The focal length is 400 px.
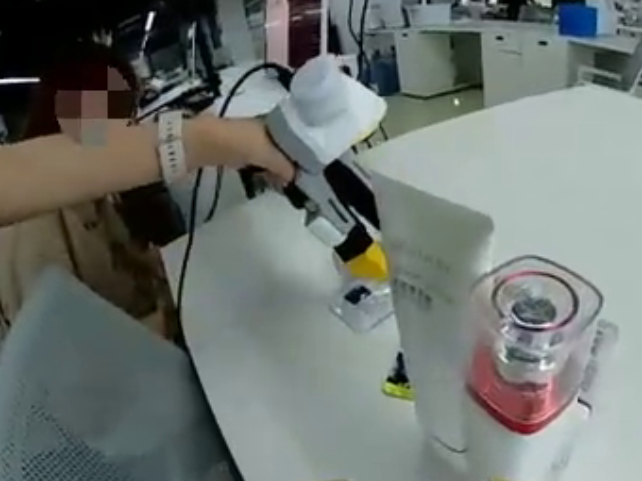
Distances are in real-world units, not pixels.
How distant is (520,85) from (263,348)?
2.79 meters

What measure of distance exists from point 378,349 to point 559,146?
502 millimetres

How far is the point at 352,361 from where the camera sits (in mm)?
318

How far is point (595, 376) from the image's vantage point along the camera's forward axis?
0.23 meters

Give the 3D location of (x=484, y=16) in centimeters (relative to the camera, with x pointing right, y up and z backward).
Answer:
(150.8, 245.3, -347.6)

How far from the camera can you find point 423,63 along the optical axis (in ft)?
11.15

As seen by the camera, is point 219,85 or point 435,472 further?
point 219,85

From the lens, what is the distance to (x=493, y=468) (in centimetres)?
14.4

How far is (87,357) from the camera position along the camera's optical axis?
279 millimetres

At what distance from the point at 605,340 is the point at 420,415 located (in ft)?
0.55

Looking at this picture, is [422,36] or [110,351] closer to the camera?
[110,351]

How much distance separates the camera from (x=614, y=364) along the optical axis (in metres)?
0.23

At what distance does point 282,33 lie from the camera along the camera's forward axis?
2.459 feet

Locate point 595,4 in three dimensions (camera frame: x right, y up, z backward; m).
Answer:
(1.826, 1.903, -2.068)

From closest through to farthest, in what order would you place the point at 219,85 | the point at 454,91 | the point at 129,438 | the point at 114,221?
the point at 129,438 < the point at 114,221 < the point at 219,85 < the point at 454,91

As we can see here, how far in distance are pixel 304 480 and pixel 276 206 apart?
0.43 m

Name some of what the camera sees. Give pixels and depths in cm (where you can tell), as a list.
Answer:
- clear cap (522,355)
- tall white tube (437,308): 14.8 cm

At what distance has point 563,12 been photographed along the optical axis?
6.725ft
